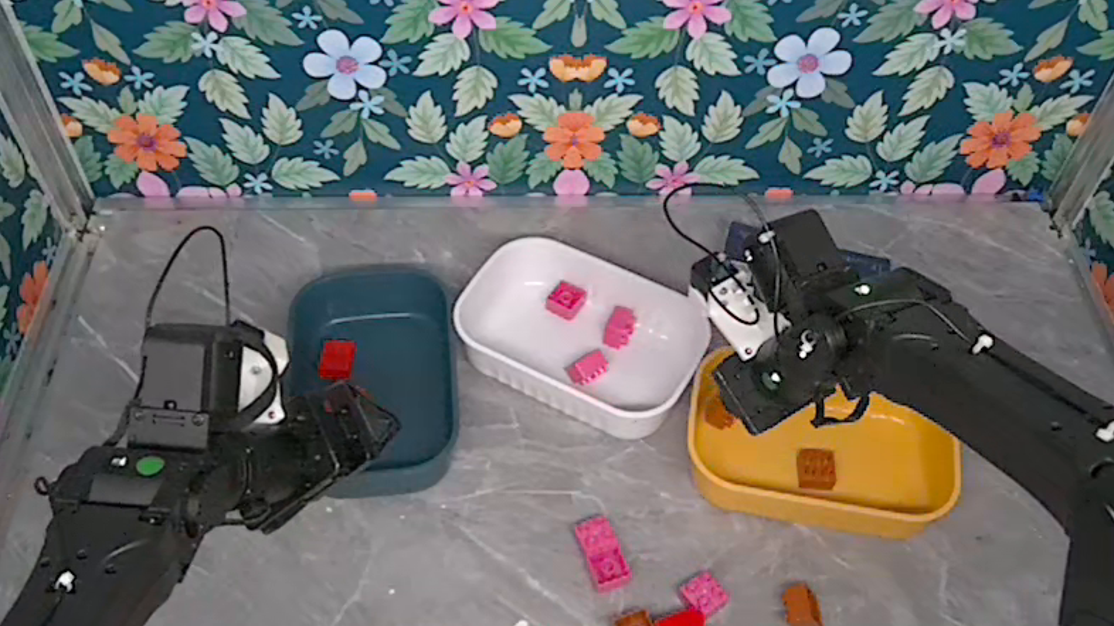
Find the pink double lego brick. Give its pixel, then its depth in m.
(607, 560), 0.925 m
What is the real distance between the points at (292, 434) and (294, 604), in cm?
25.2
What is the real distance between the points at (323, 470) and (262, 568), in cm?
26.7
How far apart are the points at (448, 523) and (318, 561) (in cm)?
12.3
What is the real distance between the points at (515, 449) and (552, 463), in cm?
4.0
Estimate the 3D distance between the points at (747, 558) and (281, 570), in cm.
42.5
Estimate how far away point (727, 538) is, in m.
0.965
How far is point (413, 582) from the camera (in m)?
0.931
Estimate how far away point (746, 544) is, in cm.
94.4
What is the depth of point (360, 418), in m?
0.749
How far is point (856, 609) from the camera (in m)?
0.914
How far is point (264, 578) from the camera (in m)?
0.938
